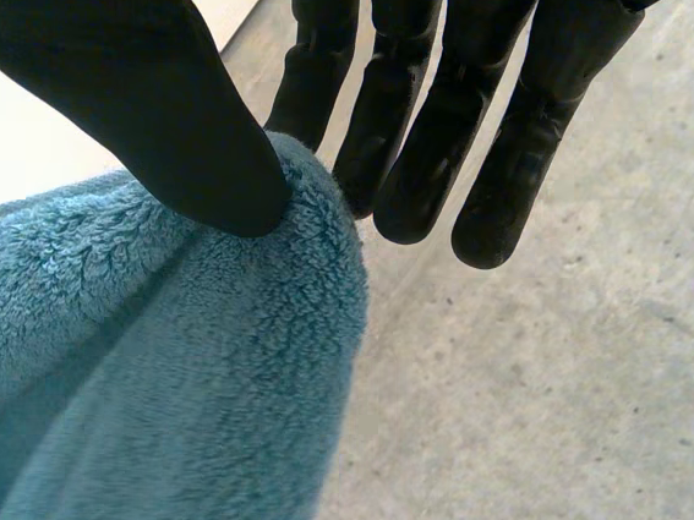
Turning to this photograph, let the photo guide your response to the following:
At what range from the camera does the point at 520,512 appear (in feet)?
2.029

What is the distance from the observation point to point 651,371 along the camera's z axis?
60.8 cm

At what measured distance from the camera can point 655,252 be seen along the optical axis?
63.4cm

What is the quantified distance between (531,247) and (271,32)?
0.635 metres

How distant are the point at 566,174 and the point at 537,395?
312 millimetres

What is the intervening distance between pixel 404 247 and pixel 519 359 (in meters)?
0.228

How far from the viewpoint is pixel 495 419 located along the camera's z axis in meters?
0.652

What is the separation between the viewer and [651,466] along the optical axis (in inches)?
23.10

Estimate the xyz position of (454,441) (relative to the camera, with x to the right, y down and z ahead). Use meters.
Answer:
(0.146, 0.247, 0.662)

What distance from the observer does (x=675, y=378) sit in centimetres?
59.9

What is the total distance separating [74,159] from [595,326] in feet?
2.855

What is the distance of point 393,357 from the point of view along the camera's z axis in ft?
2.340

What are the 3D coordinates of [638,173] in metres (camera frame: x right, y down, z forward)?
(0.396, -0.118, 0.660)

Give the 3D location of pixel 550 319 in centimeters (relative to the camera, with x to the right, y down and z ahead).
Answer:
(27.4, 8.1, 65.8)

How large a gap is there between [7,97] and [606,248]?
88.5 cm

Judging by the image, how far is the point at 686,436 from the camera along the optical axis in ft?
1.912

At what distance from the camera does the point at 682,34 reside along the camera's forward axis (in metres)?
0.674

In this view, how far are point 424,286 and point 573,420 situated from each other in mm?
261
